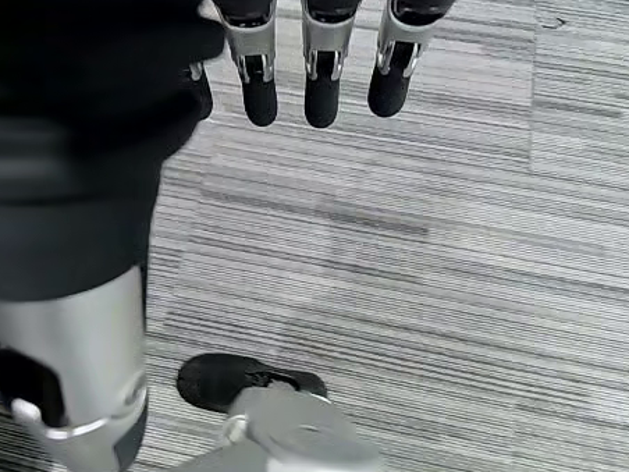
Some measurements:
Distance of the spot at pixel (295, 234) from the lens?
[1] 1.30 m
[2] 0.87 m
[3] 0.39 m
[4] 0.58 m
[4] 0.58 m
i need the depth for the spot at pixel (155, 258)
[1] 1.08 m
[2] 0.57 m
[2] 0.57 m
depth from camera for the spot at pixel (390, 130)
[1] 0.62 m
[2] 4.70 m
[3] 2.40 m
[4] 1.22 m
[1] 0.62 m
please estimate depth for the spot at pixel (376, 273)
[1] 1.02 m
[2] 0.57 m
[3] 3.20 m
[4] 1.80 m
[2] 0.57 m
Please determine how far apart the spot at pixel (390, 130) and the spot at pixel (295, 234) are.
[1] 0.31 m
[2] 0.20 m
[3] 0.48 m
[4] 0.13 m
[2] 0.20 m
Say how far the spot at pixel (155, 258) is from the spot at pixel (387, 449).
[1] 0.37 m
[2] 0.25 m
[1] 0.37 m
